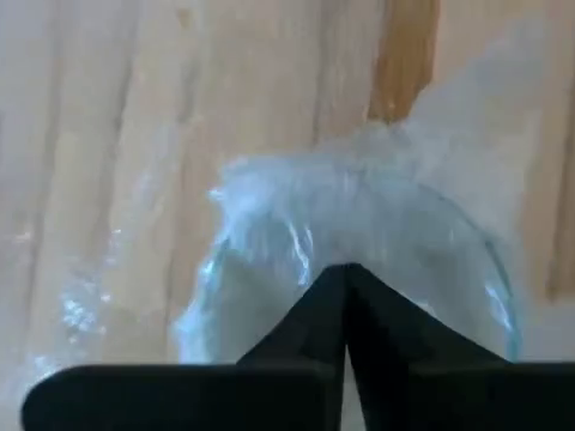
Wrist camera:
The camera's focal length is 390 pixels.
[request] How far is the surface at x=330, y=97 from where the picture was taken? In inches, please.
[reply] The surface at x=330, y=97 sits about 8.6 inches away.
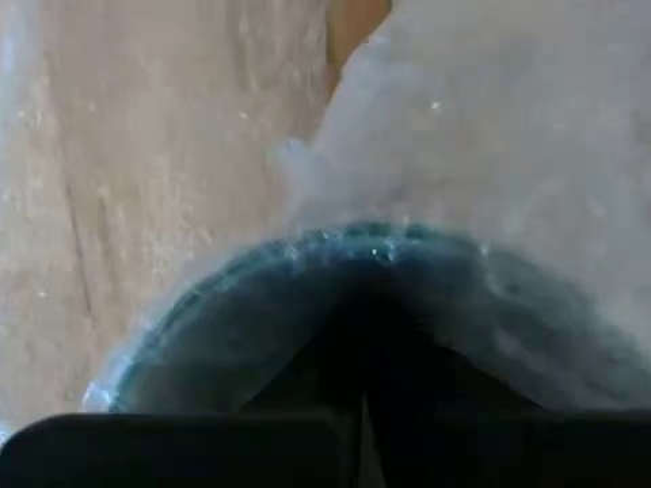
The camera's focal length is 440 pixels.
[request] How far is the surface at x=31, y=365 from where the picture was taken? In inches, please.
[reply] The surface at x=31, y=365 sits about 6.4 inches away.
